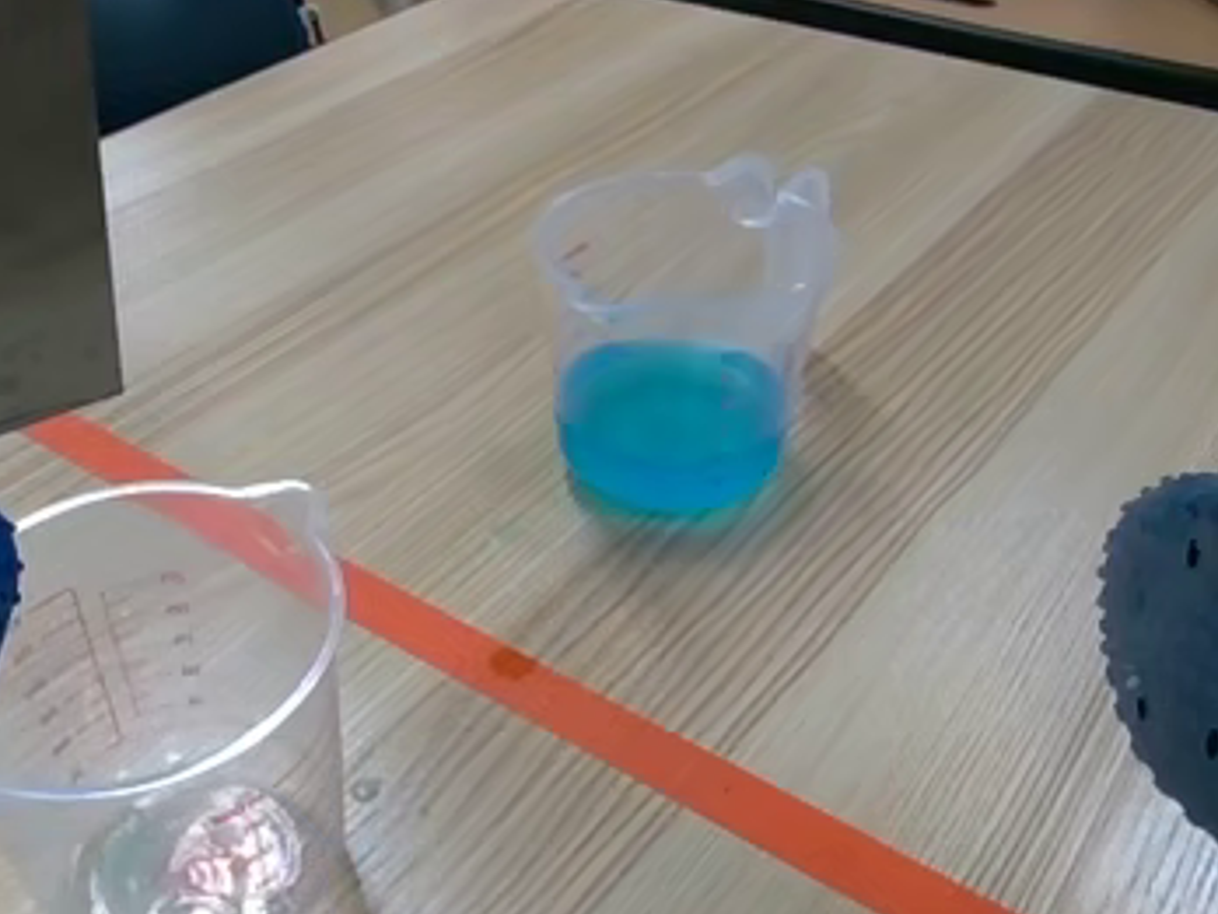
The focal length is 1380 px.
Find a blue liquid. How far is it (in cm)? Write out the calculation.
Pixel: (670, 425)
Opposite edges: (561, 428), (785, 428)
Size in the image = 785 - 561 = 224 px
Physical size ≈ 7.1 cm
Depth = focal length * physical size / size in the image = 1380 * 7.1 / 224 = 43.7 cm
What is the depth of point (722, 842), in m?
0.34
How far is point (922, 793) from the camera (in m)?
0.35
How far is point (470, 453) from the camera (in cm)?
48.1
